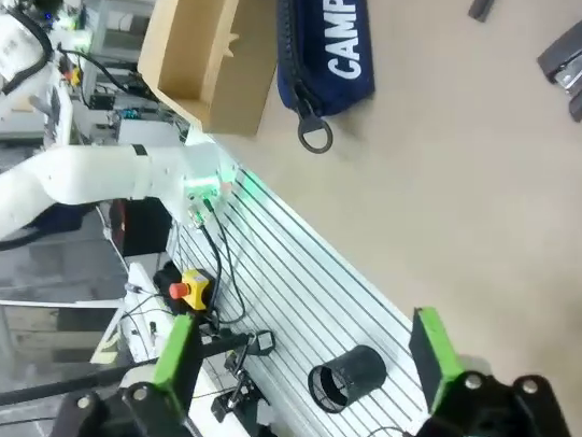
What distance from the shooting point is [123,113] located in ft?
7.532

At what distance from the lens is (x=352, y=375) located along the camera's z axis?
55.1 cm

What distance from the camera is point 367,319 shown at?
60.6 cm

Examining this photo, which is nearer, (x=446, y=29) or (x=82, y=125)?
(x=446, y=29)

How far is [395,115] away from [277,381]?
62.8 centimetres

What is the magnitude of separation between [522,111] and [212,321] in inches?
32.56

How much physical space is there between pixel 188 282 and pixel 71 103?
166.9cm

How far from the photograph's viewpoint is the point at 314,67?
14.34 inches

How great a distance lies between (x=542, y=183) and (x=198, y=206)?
703 millimetres

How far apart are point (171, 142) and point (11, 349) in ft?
6.230

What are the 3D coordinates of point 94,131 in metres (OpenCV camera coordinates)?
(-1.272, -0.562, 2.246)

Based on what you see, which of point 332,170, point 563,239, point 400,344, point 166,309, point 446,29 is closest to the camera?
point 563,239

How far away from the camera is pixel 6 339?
2.642ft

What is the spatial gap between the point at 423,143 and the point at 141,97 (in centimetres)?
236.4

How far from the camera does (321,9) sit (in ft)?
1.215

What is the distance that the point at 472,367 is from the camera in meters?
0.101

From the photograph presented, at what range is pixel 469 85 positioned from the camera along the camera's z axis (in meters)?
0.315

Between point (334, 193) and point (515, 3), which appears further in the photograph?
point (334, 193)

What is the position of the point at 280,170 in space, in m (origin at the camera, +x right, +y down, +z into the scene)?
(-0.014, -0.064, 0.513)

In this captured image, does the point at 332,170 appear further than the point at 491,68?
Yes

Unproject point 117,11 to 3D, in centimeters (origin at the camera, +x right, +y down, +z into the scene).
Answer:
(-99.1, -119.2, 185.4)

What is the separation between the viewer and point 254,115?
52.0 cm

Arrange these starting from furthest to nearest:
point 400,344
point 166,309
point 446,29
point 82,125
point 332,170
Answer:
point 82,125 > point 166,309 > point 400,344 > point 332,170 > point 446,29
